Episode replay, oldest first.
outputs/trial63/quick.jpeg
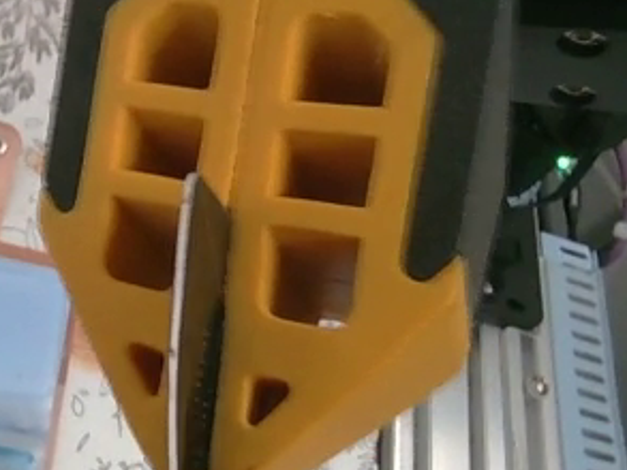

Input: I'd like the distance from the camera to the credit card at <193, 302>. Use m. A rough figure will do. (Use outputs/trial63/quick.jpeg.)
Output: 0.09 m
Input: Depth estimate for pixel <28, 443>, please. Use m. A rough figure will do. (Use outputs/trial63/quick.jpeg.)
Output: 0.31 m
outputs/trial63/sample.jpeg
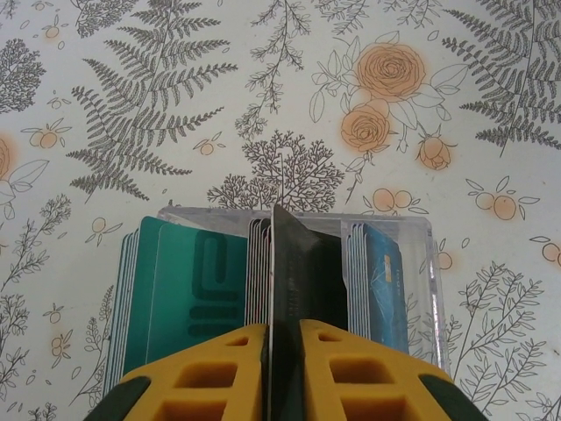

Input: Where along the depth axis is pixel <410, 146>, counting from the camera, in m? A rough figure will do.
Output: 0.19 m
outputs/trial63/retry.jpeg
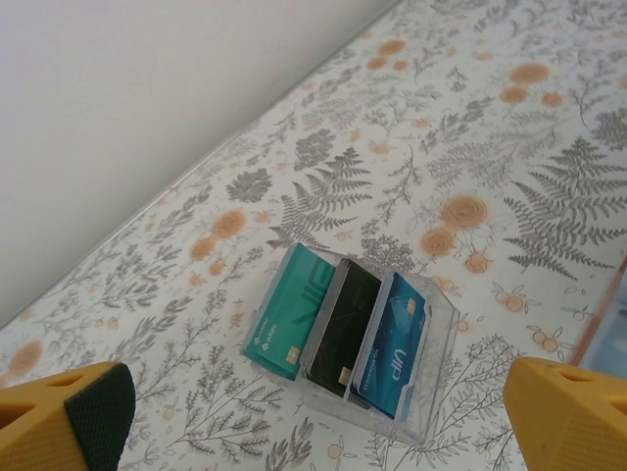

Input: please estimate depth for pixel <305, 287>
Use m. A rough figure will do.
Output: 0.29 m
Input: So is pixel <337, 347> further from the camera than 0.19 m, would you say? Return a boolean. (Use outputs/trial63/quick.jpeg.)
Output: false
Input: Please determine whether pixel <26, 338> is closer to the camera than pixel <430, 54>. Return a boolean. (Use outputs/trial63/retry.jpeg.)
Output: true
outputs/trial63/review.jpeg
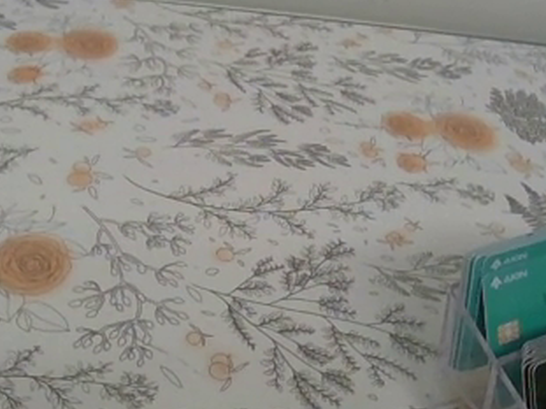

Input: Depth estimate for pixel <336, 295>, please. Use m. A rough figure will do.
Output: 0.35 m
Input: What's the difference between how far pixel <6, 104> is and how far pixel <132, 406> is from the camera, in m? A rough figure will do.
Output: 0.13 m
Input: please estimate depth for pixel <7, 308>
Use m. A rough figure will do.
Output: 0.31 m
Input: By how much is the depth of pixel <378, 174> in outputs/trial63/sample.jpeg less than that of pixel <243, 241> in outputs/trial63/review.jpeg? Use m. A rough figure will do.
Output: 0.18 m
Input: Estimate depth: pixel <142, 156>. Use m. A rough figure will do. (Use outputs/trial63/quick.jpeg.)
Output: 0.10 m
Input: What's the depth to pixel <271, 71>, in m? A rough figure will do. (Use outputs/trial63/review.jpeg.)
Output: 0.49 m
